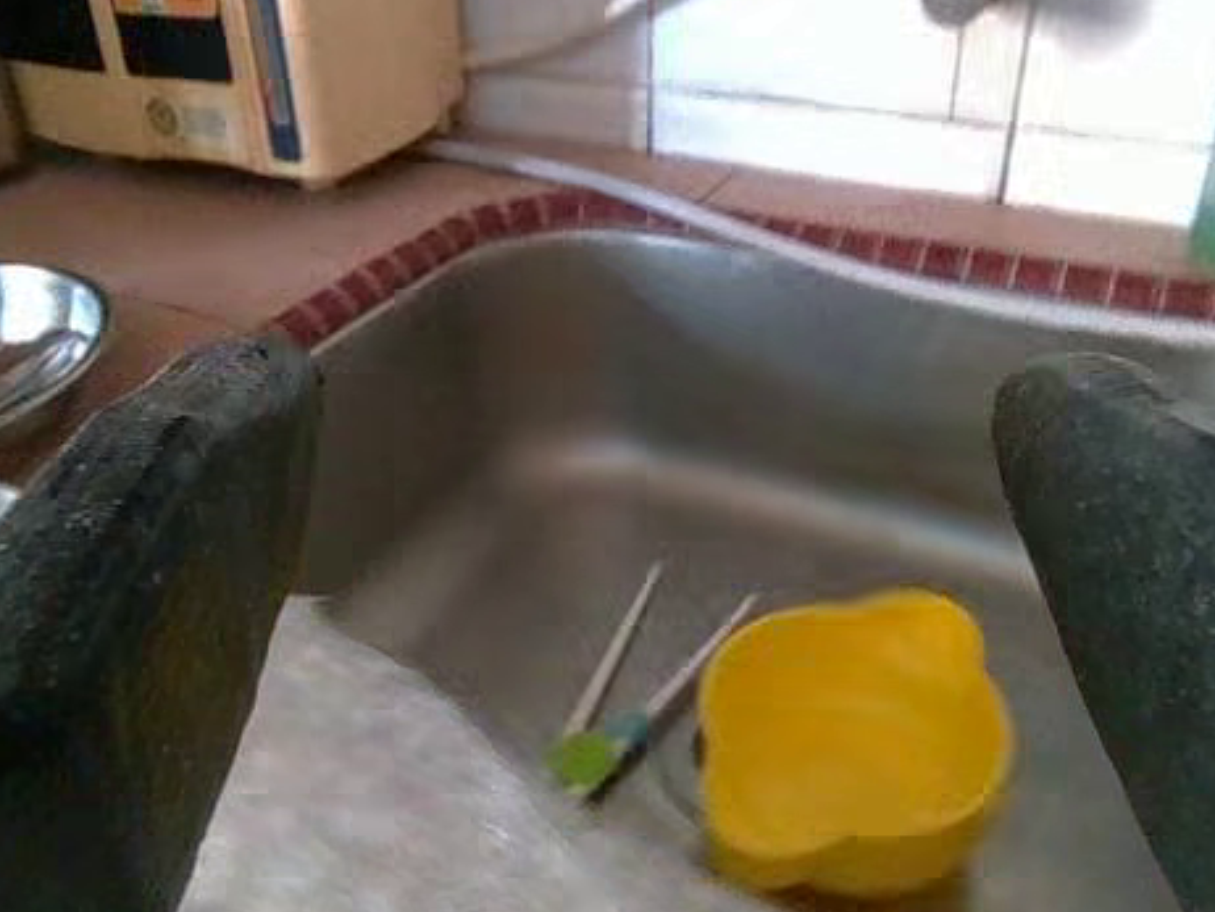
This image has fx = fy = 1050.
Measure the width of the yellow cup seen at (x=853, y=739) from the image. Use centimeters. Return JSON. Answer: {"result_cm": 11}
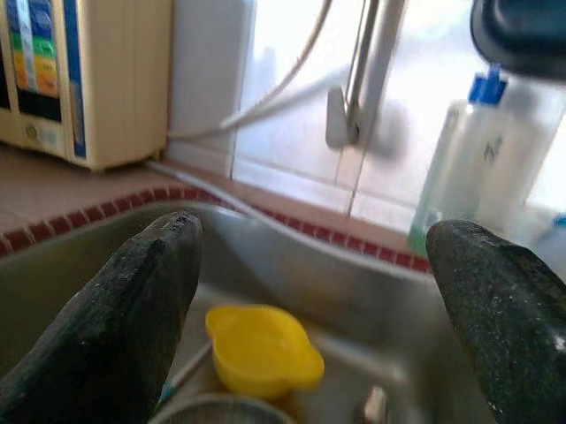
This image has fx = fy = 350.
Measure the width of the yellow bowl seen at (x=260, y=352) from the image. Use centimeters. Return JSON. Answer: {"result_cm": 11}
